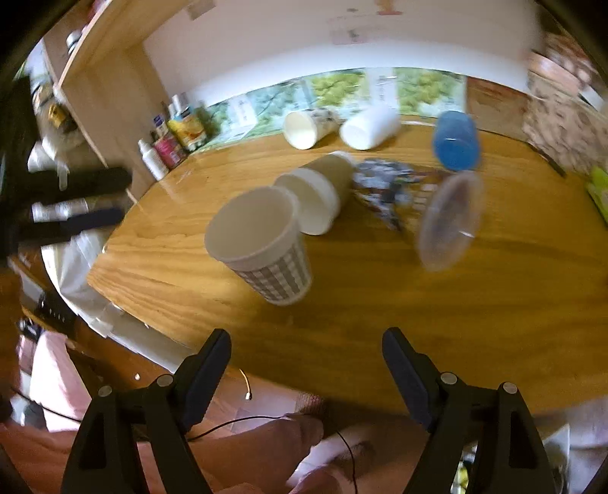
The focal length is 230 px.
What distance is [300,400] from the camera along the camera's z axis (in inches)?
31.31

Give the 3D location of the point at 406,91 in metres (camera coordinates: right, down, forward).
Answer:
(0.210, -0.377, 0.363)

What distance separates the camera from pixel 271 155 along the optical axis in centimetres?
38.7

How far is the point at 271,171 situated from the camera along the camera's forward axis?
34.9 cm

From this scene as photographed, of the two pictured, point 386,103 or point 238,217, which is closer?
point 238,217

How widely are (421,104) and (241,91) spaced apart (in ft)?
1.43

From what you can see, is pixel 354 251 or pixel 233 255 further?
pixel 354 251

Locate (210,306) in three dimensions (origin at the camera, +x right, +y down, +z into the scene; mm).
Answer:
(-103, 40, 231)

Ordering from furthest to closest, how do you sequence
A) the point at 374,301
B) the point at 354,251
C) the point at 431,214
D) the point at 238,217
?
the point at 354,251
the point at 374,301
the point at 238,217
the point at 431,214

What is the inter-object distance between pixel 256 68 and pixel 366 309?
1.892 feet

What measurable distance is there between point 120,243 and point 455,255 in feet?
1.93

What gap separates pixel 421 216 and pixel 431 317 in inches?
3.18

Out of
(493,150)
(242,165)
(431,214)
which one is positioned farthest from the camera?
(242,165)

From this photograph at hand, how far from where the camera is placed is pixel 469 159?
0.22 m

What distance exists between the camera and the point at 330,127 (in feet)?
1.16

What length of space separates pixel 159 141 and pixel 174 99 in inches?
4.97

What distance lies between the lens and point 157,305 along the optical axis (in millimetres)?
254

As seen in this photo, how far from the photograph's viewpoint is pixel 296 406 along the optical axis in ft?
2.58

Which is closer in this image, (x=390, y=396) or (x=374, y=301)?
(x=390, y=396)

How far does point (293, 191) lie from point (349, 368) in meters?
0.16

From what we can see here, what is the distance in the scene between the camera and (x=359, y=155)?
319 millimetres

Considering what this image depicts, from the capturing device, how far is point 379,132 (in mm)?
290

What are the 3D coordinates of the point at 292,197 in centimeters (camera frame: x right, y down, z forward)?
(-1.0, -4.7, 15.3)
